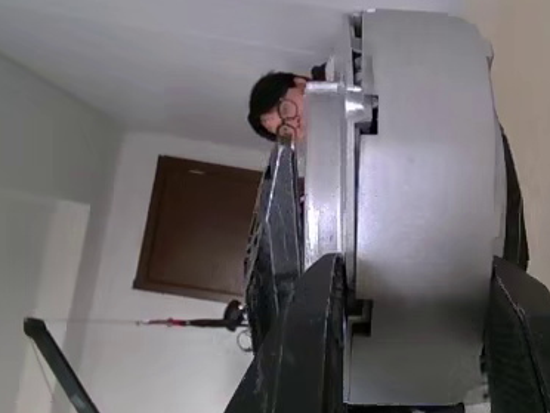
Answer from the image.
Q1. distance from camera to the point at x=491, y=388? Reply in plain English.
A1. The distance between the lens and the point at x=491, y=388 is 85 millimetres.

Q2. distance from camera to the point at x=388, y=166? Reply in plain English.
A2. The distance between the lens and the point at x=388, y=166 is 93 millimetres.

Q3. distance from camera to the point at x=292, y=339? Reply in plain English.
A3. The distance between the lens and the point at x=292, y=339 is 77 millimetres.

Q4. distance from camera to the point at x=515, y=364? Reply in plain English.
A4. The distance between the lens and the point at x=515, y=364 is 76 millimetres.

